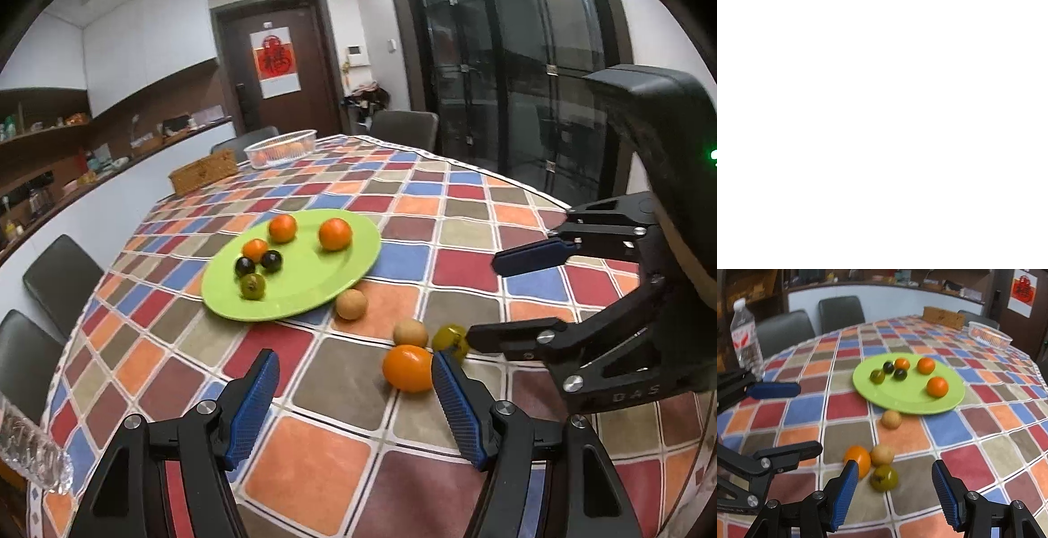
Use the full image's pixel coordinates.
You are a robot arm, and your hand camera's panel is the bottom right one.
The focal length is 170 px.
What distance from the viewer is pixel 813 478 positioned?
17.2 cm

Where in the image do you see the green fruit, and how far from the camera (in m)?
[885,478], 0.155 m

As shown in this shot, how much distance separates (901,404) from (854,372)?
0.121m

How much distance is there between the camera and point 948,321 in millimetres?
849

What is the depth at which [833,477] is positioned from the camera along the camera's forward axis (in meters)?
0.176

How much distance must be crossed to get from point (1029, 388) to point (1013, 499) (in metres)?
0.427

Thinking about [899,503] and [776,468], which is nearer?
[776,468]

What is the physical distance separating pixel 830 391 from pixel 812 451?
0.678 ft

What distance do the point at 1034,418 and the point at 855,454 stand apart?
15.82 inches

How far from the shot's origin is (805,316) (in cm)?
81.6

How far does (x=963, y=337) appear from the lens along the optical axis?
2.334 feet

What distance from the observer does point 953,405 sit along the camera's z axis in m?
0.252

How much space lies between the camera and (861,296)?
1224 millimetres

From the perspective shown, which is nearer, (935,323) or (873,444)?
(873,444)

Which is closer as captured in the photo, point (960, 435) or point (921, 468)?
point (921, 468)

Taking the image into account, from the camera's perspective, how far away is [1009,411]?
0.934 ft

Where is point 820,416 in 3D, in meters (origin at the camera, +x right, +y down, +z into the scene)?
(-0.100, 0.019, 0.253)

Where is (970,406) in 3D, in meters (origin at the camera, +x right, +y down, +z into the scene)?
(0.168, 0.003, 0.288)
